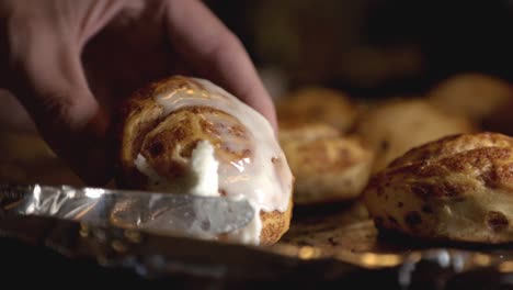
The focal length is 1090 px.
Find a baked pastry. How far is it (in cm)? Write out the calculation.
Pixel: (207, 153)
Endpoints: (126, 104), (291, 203)
Apparent span = sqrt((291 - 126)**2 + (203 - 104)**2) = 192 px
True span ~ 7.5 cm
Distance from the camera = focal length * true span / apparent span = 1090 * 7.5 / 192 = 42.6 cm
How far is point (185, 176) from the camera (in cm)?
41.2
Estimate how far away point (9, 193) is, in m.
0.41
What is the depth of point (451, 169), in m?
0.46
